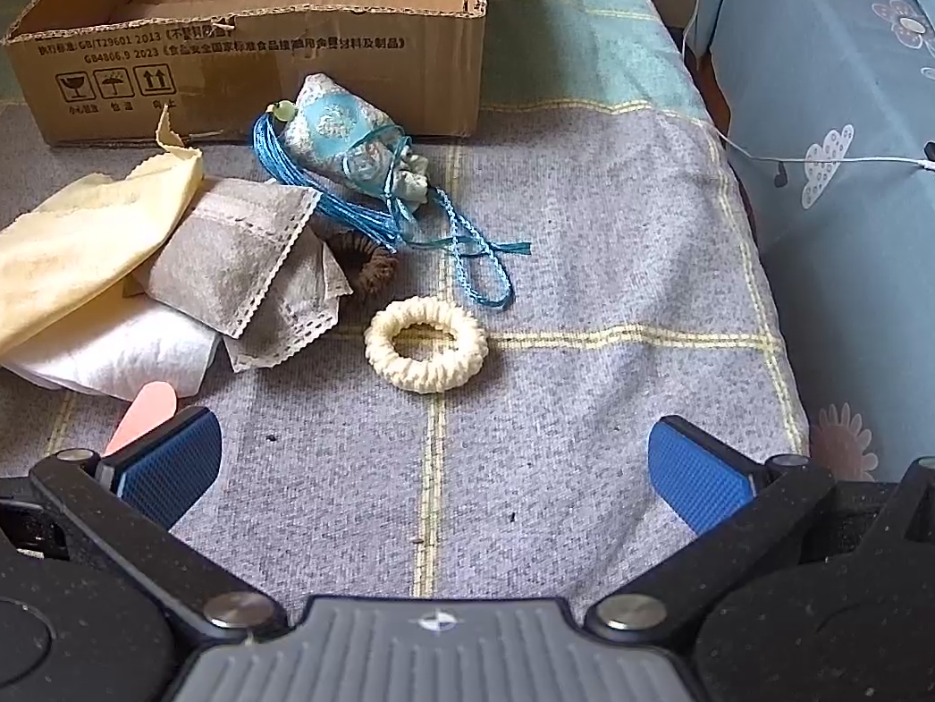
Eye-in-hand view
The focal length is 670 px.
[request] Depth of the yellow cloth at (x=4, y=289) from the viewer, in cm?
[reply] 22.6 cm
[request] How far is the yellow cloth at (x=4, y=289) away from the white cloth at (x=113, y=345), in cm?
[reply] 5.3 cm
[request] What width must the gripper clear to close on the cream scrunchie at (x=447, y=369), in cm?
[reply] 4.7 cm
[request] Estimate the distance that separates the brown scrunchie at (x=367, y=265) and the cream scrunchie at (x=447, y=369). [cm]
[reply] 5.7 cm
